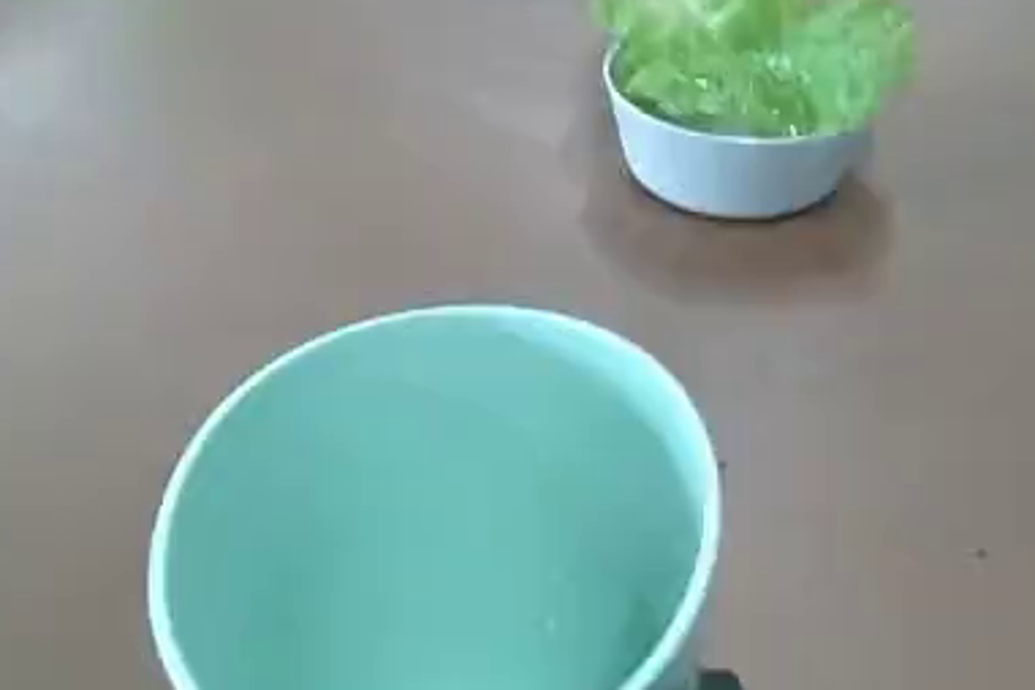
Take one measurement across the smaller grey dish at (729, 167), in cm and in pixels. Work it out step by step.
Real size ≈ 9.8 cm
Edges: (611, 116), (837, 187)
Size in the image = sqrt((837 - 611)^2 + (187 - 116)^2) = 237 px
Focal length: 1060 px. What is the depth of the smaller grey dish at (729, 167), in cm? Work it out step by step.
Depth = focal length * real size / size in the image = 1060 * 9.8 / 237 = 43.8 cm
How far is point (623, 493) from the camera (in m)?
0.149
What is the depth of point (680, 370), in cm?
37.4
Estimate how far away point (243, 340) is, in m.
0.391
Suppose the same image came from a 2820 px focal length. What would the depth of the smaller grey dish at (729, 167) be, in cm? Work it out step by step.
Depth = focal length * real size / size in the image = 2820 * 9.8 / 237 = 116.6 cm
